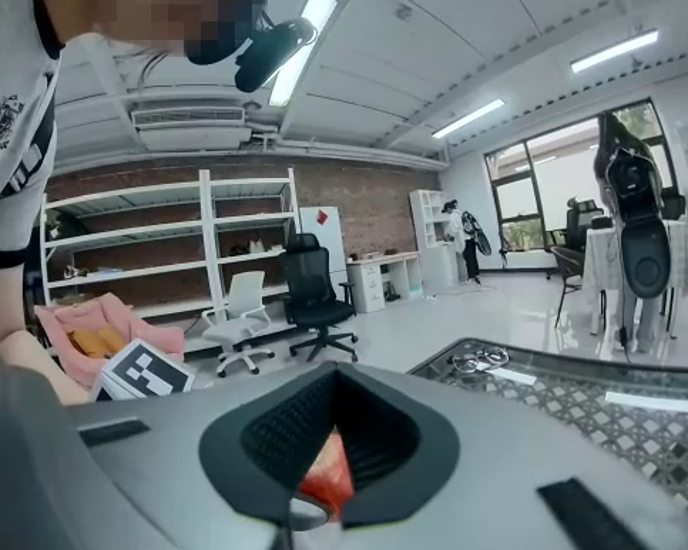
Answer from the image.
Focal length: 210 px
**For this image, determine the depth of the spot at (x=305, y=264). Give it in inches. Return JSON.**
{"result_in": 72.1}

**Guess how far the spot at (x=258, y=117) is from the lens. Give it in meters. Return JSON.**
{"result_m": 2.019}

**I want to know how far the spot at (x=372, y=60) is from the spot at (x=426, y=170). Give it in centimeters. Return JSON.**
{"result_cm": 268.2}

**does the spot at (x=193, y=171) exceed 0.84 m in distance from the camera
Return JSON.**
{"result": true}

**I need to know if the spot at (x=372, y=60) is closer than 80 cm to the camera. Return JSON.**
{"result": false}

